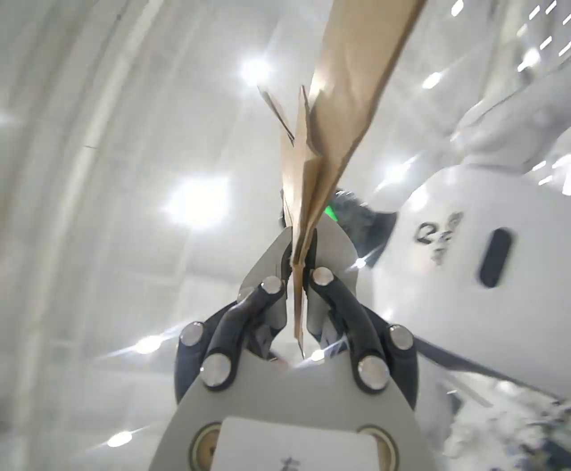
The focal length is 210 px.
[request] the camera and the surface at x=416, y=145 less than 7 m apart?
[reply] yes
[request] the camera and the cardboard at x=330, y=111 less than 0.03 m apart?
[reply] no
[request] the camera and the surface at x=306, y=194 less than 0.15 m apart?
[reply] yes
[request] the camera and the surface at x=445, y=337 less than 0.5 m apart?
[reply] yes
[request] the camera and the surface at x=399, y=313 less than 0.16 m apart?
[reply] no
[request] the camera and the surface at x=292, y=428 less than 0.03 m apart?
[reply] no
